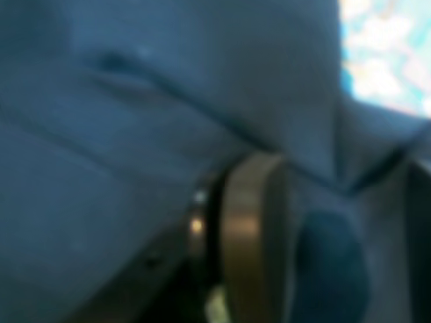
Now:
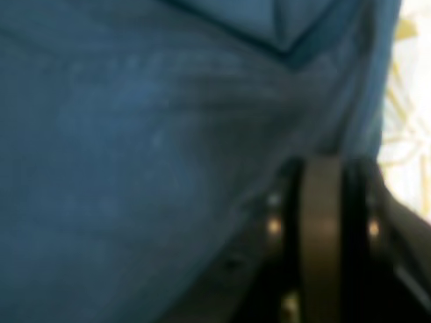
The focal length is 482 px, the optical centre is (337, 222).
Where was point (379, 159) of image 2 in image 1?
out of view
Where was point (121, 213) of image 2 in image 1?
out of view
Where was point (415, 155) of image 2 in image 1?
out of view
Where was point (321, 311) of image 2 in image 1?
moved
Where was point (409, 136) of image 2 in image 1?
out of view
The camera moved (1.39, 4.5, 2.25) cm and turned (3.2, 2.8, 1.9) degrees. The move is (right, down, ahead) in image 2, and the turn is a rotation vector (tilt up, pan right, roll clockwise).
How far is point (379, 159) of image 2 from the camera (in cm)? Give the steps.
Same point in image 1: out of view, so can't triangulate
Depth by eye: about 12.0 cm
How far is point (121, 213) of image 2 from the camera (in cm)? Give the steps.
Same point in image 1: out of view, so can't triangulate
Depth by eye: about 12.0 cm
